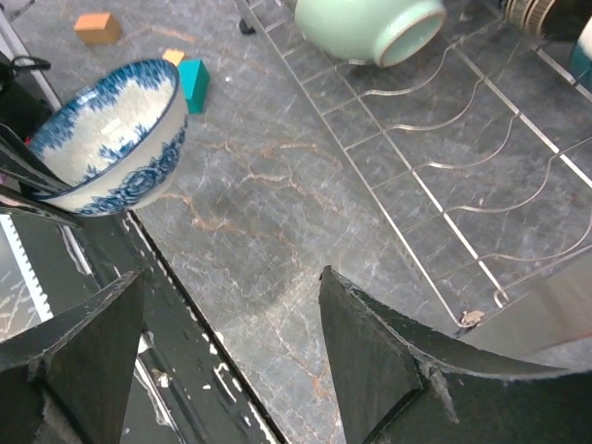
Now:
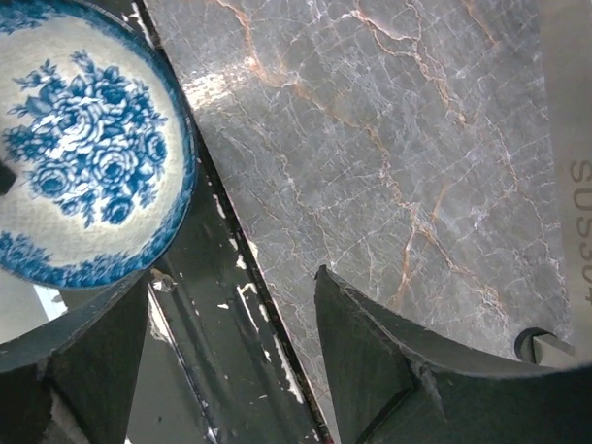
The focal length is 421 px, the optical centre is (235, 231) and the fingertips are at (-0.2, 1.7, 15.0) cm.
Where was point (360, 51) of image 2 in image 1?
[258, 194]
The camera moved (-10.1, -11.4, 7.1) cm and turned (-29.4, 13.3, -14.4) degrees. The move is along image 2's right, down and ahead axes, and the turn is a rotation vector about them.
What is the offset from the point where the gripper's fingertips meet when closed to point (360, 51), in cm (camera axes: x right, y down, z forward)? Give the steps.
In image 1: (258, 194)
Lens distortion: small
With the camera's turn undone = (258, 194) rotated by (29.4, -13.3, 14.4) degrees = (195, -63)
Parallax in x = 195 - 360 = -165 px
Pixels from centre = 195 - 235 = -40 px
Depth = (focal length * move right - pixels from centre * move ahead) / parallax = (421 * (-10.1) - (-40) * 7.1) / (-165) = (-4252.1 - (-284)) / (-165) = -3968.1 / (-165) = 24.0 cm
Right of the camera = (x - centre x) * depth / focal length = (360 - 235) * 24.0 / 421 = 7.1 cm
Down from the camera = (y - centre y) * depth / focal length = (51 - 231) * 24.0 / 421 = -10.3 cm
Offset = (right, down, depth) - fingertips = (7.1, -10.3, 24.0) - (-0.2, 1.7, 15.0) = (7.3, -12.0, 9.0) cm
Between the fingers? no
